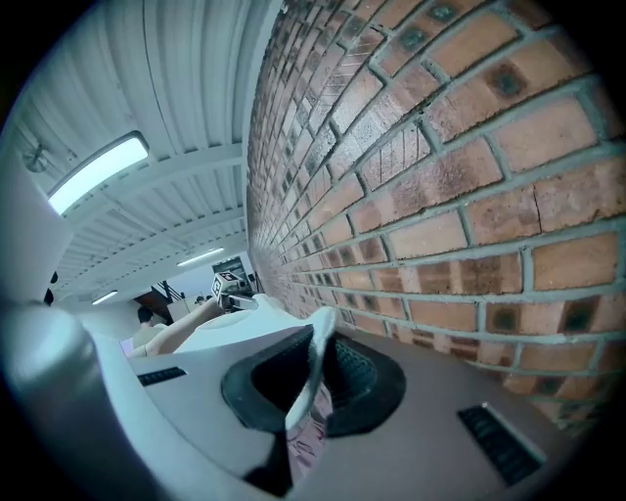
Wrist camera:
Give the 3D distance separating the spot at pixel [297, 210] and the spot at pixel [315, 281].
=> 10.6in
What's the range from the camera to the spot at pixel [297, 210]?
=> 19.2in
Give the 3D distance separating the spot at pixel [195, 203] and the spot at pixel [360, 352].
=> 100.4in
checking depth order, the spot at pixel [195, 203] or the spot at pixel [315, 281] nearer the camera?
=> The spot at pixel [315, 281]
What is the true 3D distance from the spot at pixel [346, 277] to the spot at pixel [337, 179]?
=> 9.1in
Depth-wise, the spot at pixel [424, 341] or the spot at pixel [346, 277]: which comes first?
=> The spot at pixel [424, 341]
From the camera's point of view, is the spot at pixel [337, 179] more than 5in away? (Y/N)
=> Y
